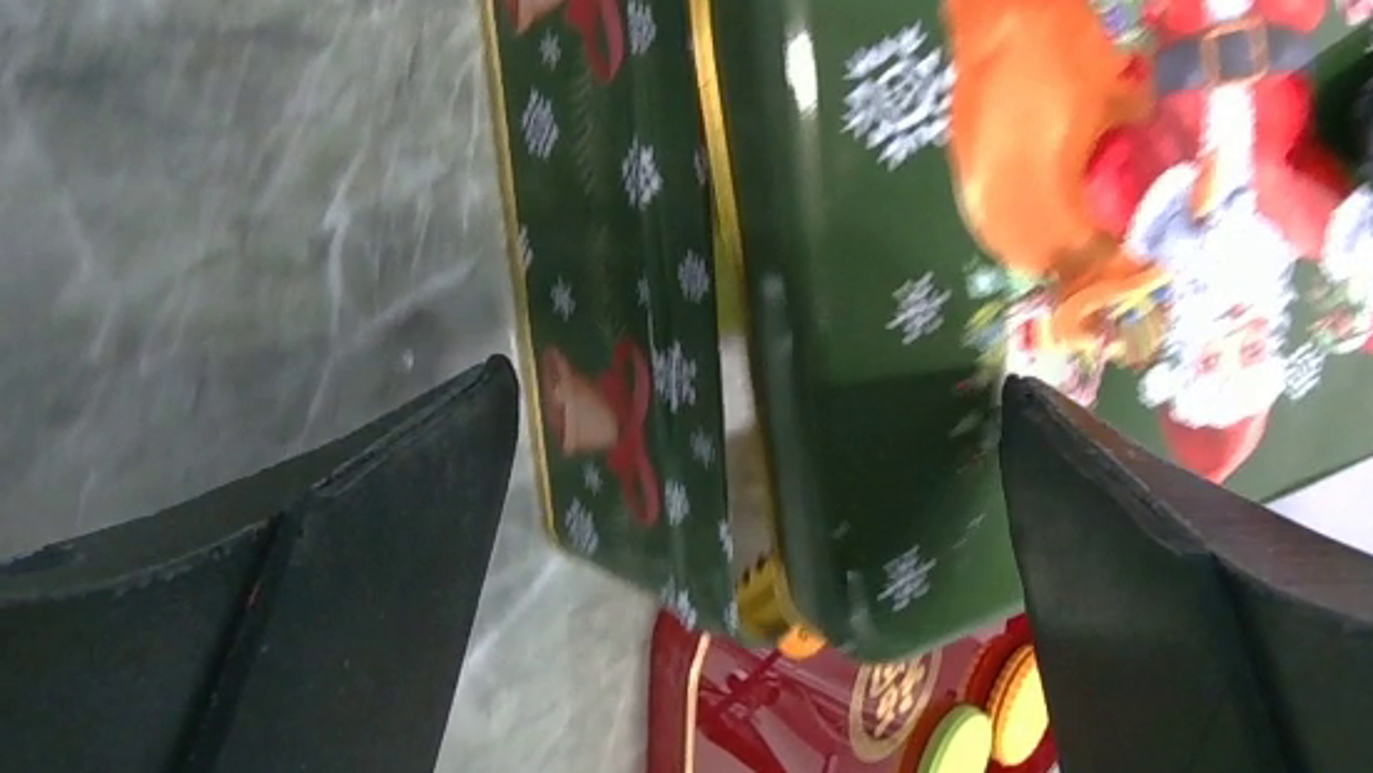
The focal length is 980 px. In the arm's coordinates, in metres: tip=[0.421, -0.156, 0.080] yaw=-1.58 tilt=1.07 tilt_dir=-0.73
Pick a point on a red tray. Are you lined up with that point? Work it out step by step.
Red tray: at (778, 769)
Spot straight below the gripper: (755, 391)
Gap right in the picture ≈ 0.088 m
Gap up in the picture ≈ -0.146 m
Picture right, in the arm's axes = (cos(yaw), sin(yaw)) = (cos(-1.58), sin(-1.58)) = (-0.009, -1.000)
Picture up, in the arm's axes = (-sin(yaw), cos(yaw)) = (1.000, -0.009)
Move = gap right * picture right + gap up * picture up = 0.088 * (-0.009, -1.000) + (-0.146) * (1.000, -0.009) = (-0.147, -0.087) m
Target = tip + move = (0.421, -0.156) + (-0.147, -0.087) = (0.274, -0.243) m
Distance to move = sqrt((-0.147)^2 + (-0.087)^2) = 0.171 m
Lined up (within 0.02 m)? 0.171 >= 0.02, so no
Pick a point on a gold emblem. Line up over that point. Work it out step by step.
Gold emblem: at (893, 691)
Spot straight below the gripper: (755, 391)
Gap right in the picture ≈ 0.148 m
Gap up in the picture ≈ -0.151 m
Picture right, in the arm's axes = (cos(yaw), sin(yaw)) = (cos(-1.58), sin(-1.58)) = (-0.009, -1.000)
Picture up, in the arm's axes = (-sin(yaw), cos(yaw)) = (1.000, -0.009)
Move = gap right * picture right + gap up * picture up = 0.148 * (-0.009, -1.000) + (-0.151) * (1.000, -0.009) = (-0.152, -0.147) m
Target = tip + move = (0.421, -0.156) + (-0.152, -0.147) = (0.269, -0.303) m
Distance to move = sqrt((-0.152)^2 + (-0.147)^2) = 0.211 m
Lined up before the move (within 0.02 m)? 0.211 >= 0.02, so no
